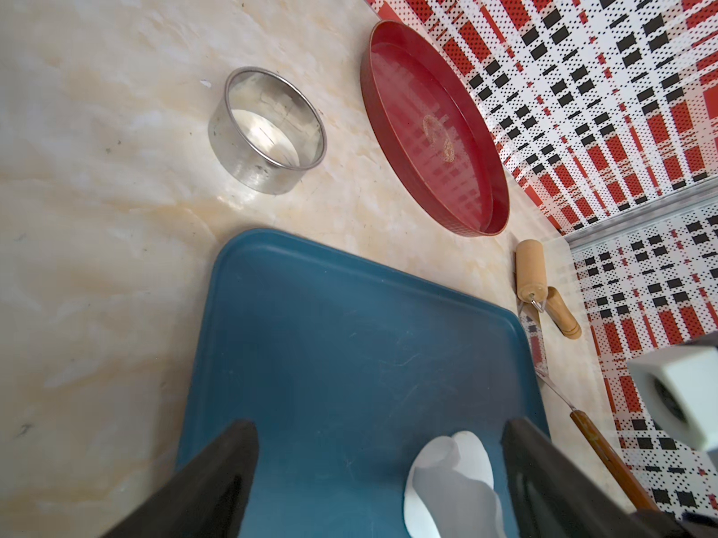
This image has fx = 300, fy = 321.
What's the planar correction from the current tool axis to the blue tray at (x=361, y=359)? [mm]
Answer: 11 mm left / 64 mm down
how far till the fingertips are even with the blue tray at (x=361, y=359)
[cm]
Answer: 10.0 cm
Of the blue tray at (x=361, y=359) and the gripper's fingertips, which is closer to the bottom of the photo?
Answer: the gripper's fingertips
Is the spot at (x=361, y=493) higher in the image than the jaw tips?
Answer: no
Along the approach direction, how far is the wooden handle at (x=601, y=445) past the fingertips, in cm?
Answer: 14.7 cm
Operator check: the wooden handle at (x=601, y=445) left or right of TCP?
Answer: right
